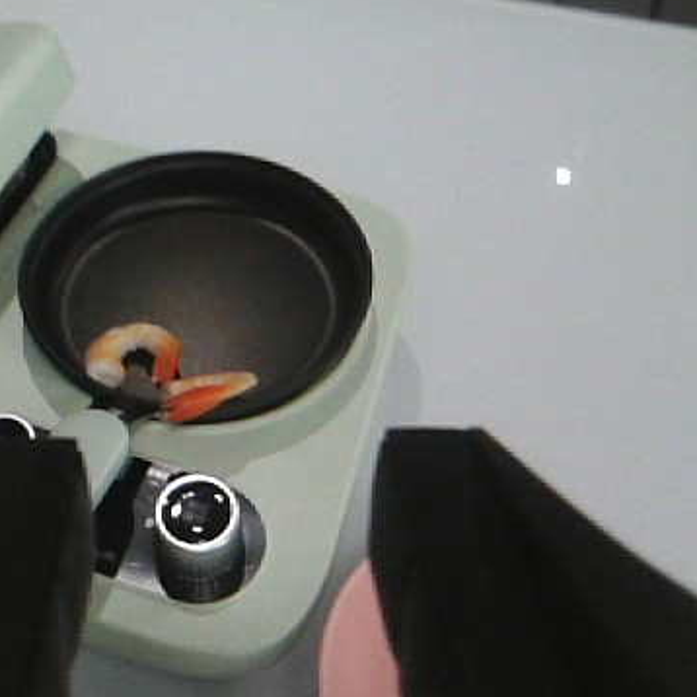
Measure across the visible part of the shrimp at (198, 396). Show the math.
Real size: about 4.0 cm
Endpoints: (164, 403), (254, 387)
Size in the image = sqrt((254 - 164)^2 + (403 - 387)^2) = 91 px
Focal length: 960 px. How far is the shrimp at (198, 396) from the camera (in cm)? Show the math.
Depth = focal length * real size / size in the image = 960 * 4.0 / 91 = 42.2 cm
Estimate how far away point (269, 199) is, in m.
0.49
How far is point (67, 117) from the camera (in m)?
0.67
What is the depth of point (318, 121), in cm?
66.0
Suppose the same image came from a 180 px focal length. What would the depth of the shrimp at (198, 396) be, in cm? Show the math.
Depth = focal length * real size / size in the image = 180 * 4.0 / 91 = 7.9 cm
